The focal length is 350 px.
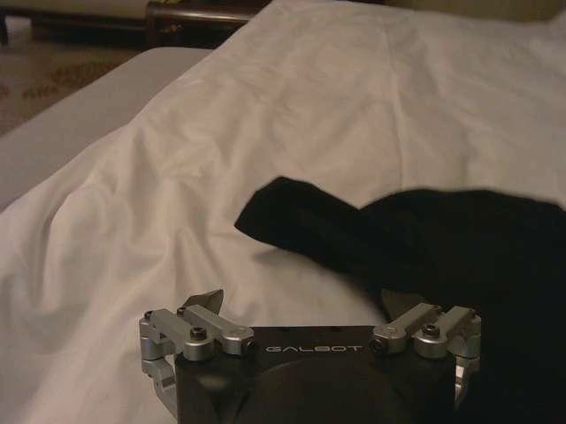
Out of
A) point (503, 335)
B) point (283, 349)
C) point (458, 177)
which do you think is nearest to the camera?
point (283, 349)

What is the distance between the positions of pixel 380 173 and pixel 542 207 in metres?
0.17

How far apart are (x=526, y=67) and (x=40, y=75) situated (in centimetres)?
272.2

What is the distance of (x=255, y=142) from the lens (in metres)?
0.43

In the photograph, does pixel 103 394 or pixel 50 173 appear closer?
pixel 103 394

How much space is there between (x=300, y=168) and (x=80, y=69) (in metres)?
2.67

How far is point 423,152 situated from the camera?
1.379 ft

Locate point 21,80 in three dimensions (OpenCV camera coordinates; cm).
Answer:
(-167.8, -87.5, 220.7)

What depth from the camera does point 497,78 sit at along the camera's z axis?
0.67m

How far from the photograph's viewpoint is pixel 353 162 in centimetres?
40.2

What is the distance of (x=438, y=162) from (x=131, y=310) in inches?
14.07

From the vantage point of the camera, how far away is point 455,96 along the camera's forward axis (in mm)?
588

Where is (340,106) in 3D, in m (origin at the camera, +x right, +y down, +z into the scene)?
(0.085, -0.169, 0.531)

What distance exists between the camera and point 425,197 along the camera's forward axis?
13.65 inches

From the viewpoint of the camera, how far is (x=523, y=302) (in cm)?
25.6

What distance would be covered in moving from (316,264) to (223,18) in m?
1.40

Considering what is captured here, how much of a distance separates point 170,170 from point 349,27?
75.2cm

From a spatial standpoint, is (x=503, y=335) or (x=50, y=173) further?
(x=50, y=173)

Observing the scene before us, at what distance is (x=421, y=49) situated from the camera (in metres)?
0.81

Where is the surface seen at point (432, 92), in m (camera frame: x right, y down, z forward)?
(0.256, -0.217, 0.601)

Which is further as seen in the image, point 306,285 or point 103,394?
point 306,285

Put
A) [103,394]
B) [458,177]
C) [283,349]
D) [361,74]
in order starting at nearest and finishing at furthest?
[283,349] < [103,394] < [458,177] < [361,74]

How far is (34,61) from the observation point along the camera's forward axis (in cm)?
250.3
